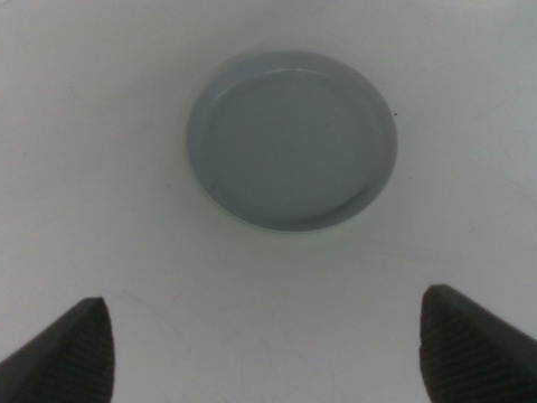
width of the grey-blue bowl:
7.7 inches
